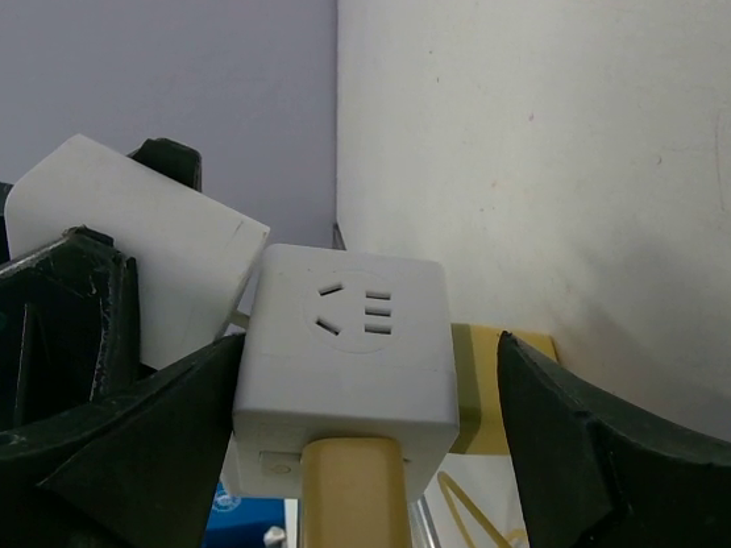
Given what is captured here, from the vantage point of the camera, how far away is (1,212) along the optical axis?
183mm

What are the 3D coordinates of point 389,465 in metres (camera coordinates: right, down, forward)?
(0.006, 0.045, 0.121)

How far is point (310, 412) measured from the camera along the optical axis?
12.4cm

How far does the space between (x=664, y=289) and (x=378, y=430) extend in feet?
0.264

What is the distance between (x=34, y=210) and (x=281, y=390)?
71 millimetres

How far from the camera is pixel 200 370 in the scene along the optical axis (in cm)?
11.9

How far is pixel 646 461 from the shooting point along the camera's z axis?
62 mm

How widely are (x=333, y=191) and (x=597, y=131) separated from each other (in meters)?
0.713

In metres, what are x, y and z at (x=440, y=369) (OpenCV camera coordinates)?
(0.020, 0.025, 0.135)

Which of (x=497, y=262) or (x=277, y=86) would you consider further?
(x=277, y=86)

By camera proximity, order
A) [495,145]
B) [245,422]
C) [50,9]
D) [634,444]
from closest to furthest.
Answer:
[634,444] < [245,422] < [495,145] < [50,9]

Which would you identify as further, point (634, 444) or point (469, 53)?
point (469, 53)

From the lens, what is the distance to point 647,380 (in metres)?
0.135

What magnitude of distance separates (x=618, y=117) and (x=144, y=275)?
0.134 m

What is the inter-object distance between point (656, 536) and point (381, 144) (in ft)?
1.459

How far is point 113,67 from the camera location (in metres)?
0.720

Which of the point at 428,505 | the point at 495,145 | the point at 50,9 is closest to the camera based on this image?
the point at 495,145

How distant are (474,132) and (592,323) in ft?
0.414

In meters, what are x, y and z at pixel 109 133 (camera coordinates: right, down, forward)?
(-0.367, -0.202, 0.754)

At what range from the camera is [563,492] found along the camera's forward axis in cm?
9.0

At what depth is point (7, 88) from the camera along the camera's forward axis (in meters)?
0.709

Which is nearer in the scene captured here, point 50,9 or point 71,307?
point 71,307

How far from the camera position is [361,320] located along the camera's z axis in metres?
0.143
